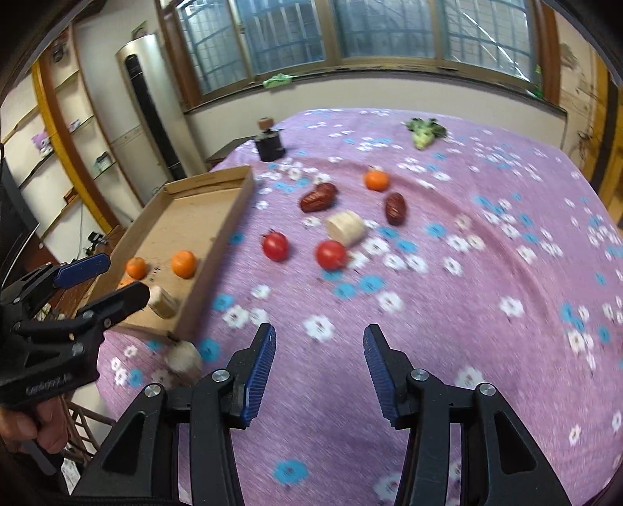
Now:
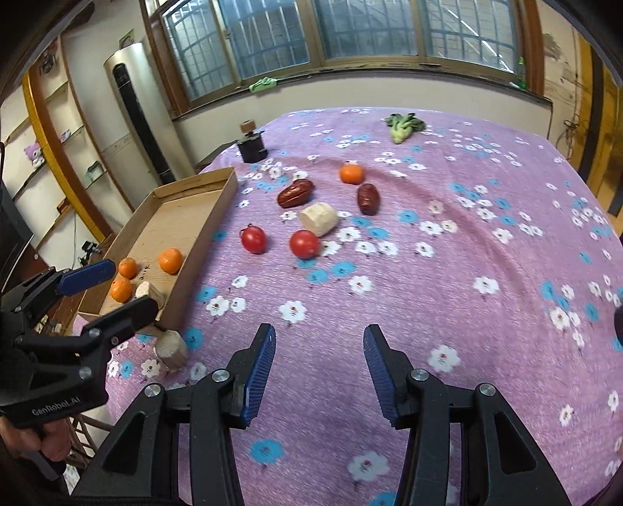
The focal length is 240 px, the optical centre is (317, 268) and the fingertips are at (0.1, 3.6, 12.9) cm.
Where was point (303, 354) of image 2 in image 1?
[330, 373]
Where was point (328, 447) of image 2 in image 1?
[354, 468]
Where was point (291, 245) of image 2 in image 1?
[316, 255]
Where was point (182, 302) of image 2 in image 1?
[196, 310]
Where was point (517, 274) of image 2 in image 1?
[540, 296]
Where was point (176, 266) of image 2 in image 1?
[189, 270]
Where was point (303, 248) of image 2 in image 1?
[330, 259]
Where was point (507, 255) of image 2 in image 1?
[531, 275]
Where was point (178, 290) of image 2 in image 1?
[192, 297]
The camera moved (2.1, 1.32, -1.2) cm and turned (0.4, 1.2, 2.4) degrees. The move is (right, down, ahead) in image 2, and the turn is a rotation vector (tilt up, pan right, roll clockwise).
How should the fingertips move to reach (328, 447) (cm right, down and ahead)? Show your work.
In image 1: (354, 468)
Lens distortion: too large to triangulate
Depth ≈ 13.2 cm
Right of the camera ≈ 0.7 cm
Down from the camera ≈ 12.4 cm
From the fingertips = (right, down, depth) − fingertips = (0.7, 12.4, 13.2) − (0.1, 3.6, 12.9) = (0.6, 8.8, 0.3) cm
Between the fingers? no
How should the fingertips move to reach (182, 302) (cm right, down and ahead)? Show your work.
In image 1: (196, 310)
Lens distortion: too large to triangulate
Depth ≈ 23.0 cm
Right of the camera ≈ -14.8 cm
Down from the camera ≈ 3.7 cm
From the fingertips = (right, down, depth) − fingertips = (-14.8, 3.7, 23.0) − (0.1, 3.6, 12.9) = (-14.9, 0.1, 10.1) cm
Between the fingers? no
